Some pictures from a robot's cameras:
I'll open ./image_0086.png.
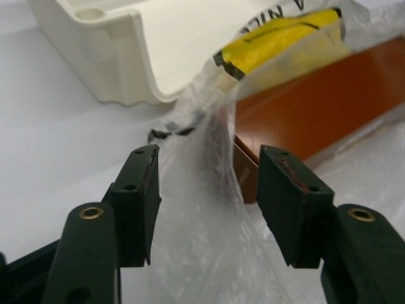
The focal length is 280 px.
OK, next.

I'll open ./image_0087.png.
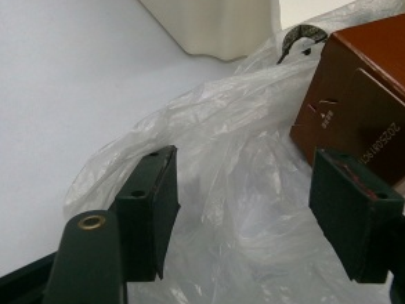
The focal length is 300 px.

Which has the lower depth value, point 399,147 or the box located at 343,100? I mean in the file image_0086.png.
the box located at 343,100
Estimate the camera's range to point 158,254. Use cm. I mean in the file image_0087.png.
7.0cm
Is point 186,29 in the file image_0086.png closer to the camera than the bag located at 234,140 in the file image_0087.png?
no
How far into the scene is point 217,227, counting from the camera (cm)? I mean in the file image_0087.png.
9.9cm
